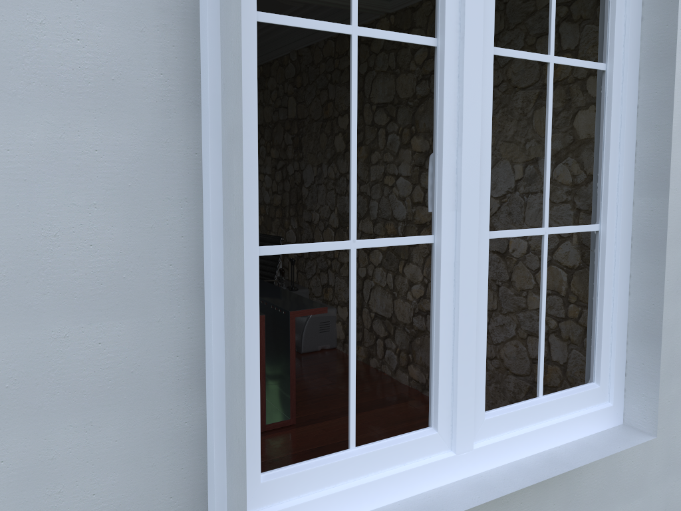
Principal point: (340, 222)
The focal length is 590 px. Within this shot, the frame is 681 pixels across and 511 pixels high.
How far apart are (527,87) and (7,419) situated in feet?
9.74

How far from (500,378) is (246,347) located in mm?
2594

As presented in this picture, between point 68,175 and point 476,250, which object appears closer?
point 68,175

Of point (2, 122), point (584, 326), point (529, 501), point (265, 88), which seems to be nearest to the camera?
point (2, 122)

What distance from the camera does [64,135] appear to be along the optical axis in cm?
126

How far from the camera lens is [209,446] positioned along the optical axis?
4.51 feet

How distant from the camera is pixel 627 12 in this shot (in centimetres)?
199

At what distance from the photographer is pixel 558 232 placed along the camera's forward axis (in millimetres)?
1943

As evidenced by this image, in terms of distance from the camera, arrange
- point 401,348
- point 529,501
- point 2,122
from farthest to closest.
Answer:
point 401,348 > point 529,501 > point 2,122

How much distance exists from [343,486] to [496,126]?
2.53 metres

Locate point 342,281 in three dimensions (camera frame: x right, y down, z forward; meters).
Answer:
(0.01, 0.52, 5.19)

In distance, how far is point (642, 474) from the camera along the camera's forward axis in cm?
247

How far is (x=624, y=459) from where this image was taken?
94.2 inches

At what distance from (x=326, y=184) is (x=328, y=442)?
8.25 feet

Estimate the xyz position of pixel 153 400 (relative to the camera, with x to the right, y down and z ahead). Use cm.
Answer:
(-44, 42, 140)

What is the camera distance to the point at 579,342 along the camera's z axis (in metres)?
3.08

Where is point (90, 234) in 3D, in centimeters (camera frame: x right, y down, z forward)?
(-55, 3, 131)

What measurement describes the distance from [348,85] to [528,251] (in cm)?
232

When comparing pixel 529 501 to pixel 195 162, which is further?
pixel 529 501

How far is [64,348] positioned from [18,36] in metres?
0.67

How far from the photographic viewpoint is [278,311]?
12.4ft

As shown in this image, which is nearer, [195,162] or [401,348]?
[195,162]

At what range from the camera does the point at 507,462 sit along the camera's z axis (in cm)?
185
